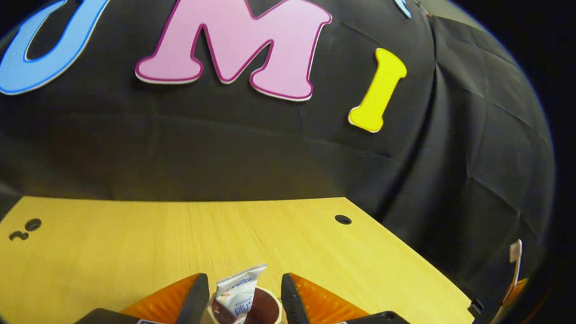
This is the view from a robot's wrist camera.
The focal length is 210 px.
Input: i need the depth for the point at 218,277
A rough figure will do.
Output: 27 cm
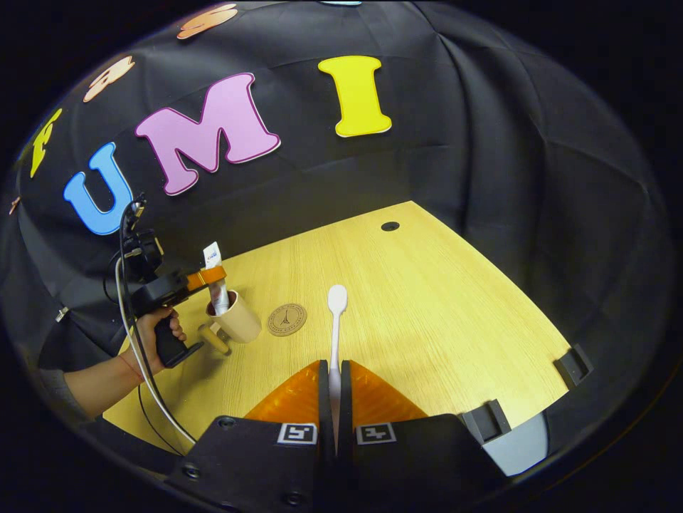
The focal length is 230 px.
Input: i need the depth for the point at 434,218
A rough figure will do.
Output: 62 cm
